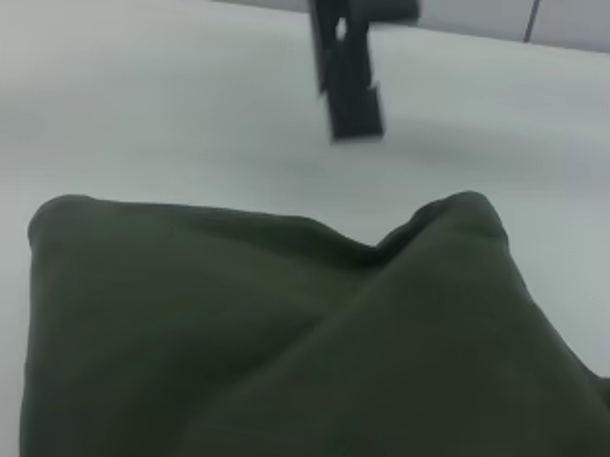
Between the point at [142, 203] and the point at [238, 187], the one more in the foreground is the point at [142, 203].
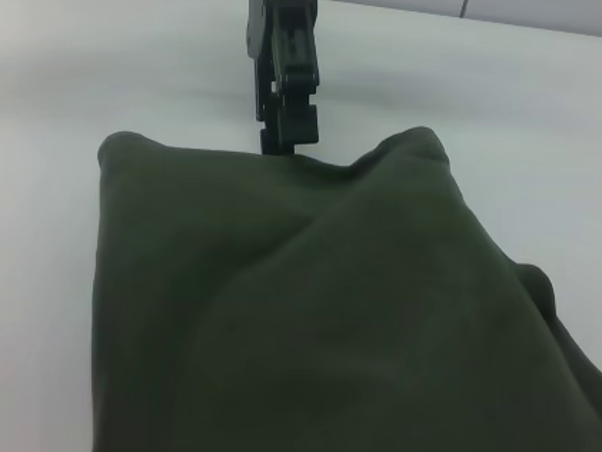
Between the point at [188, 212] and the point at [471, 401], the one more in the foreground is the point at [471, 401].
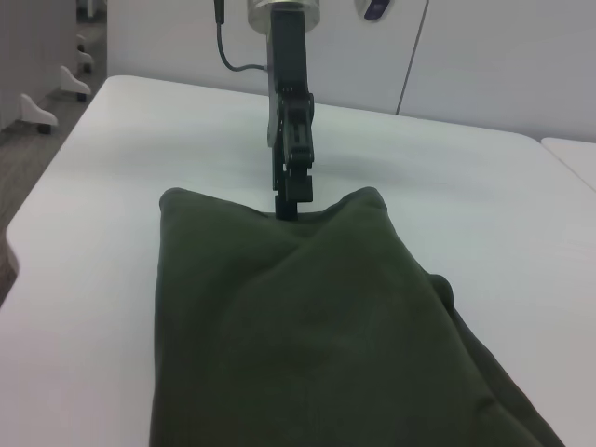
Between the point at [11, 416] and the point at [441, 257], the one more in the foreground is the point at [11, 416].
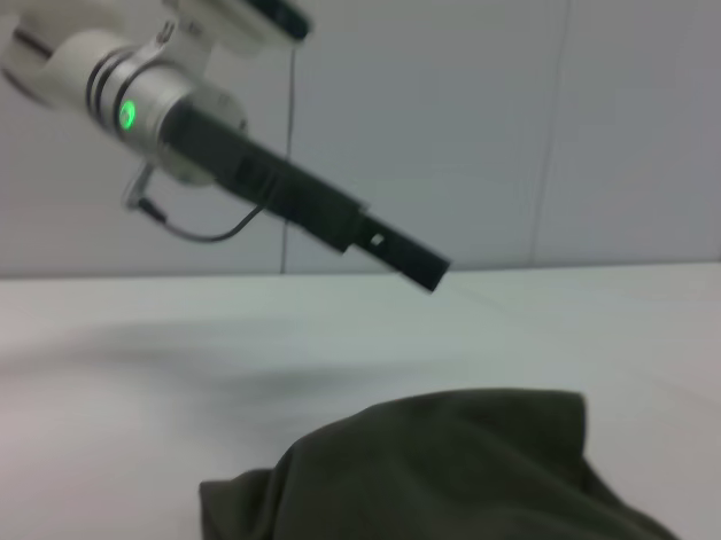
Between the point at [613, 237] and the point at [351, 41], the one more in the foreground is the point at [351, 41].
